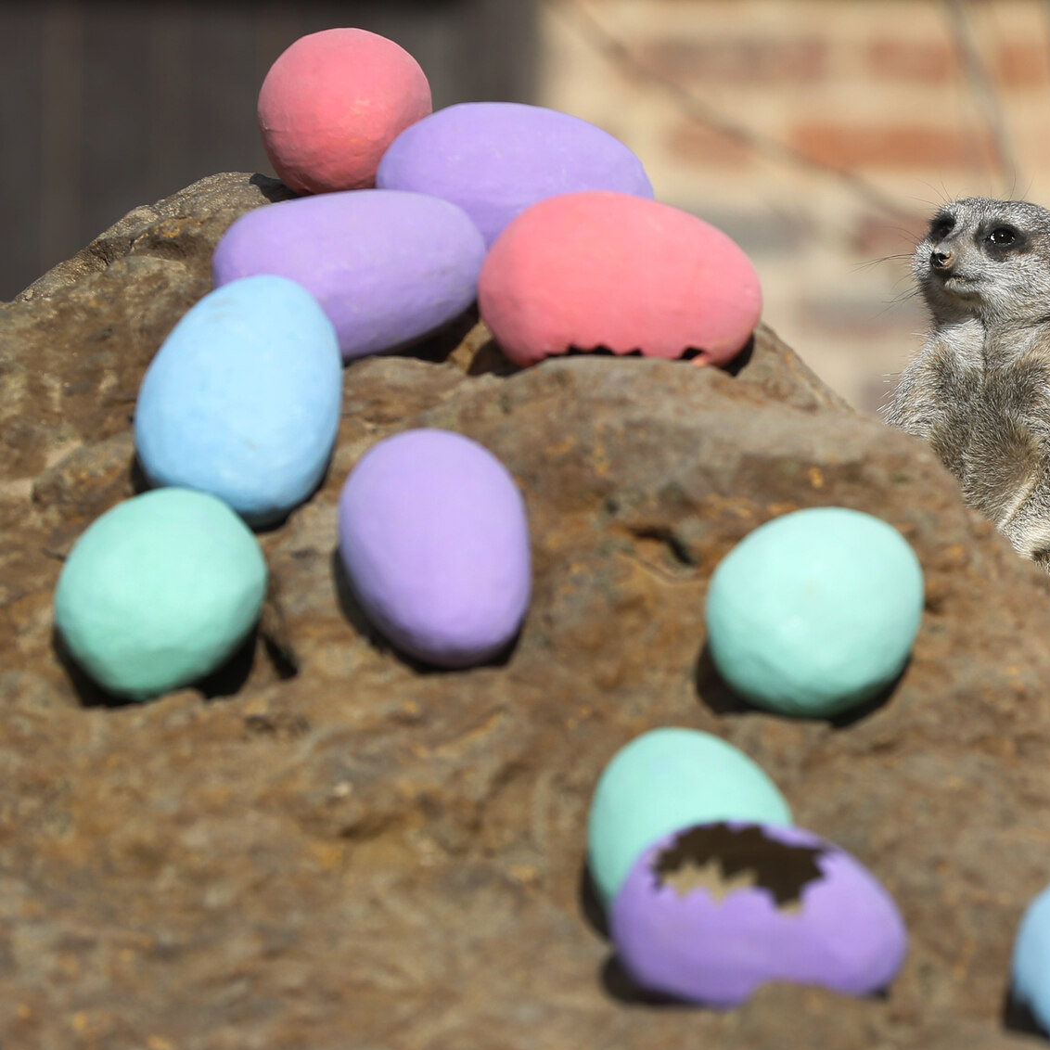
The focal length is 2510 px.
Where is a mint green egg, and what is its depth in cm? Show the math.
Pixel: (814, 612)
Edge pixels: (720, 672), (911, 550)
Size in the image = √((911 − 720)² + (672 − 550)²) = 227 px
True size ≈ 7.8 cm
Depth = focal length × true size / size in the image = 2510 × 7.8 / 227 = 86.2 cm
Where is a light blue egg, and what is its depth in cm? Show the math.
Pixel: (243, 398)
Edge pixels: (217, 496), (279, 277)
Size in the image = √((279 − 217)² + (496 − 277)²) = 228 px
True size ≈ 8.3 cm
Depth = focal length × true size / size in the image = 2510 × 8.3 / 228 = 91.4 cm
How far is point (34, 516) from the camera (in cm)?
97.2
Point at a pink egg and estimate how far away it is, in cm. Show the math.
Pixel: (617, 282)
Edge pixels: (483, 273), (761, 296)
Size in the image = √((761 − 483)² + (296 − 273)²) = 279 px
True size ≈ 10.7 cm
Depth = focal length × true size / size in the image = 2510 × 10.7 / 279 = 96.3 cm
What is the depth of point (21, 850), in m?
0.846
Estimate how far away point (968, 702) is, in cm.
89.9
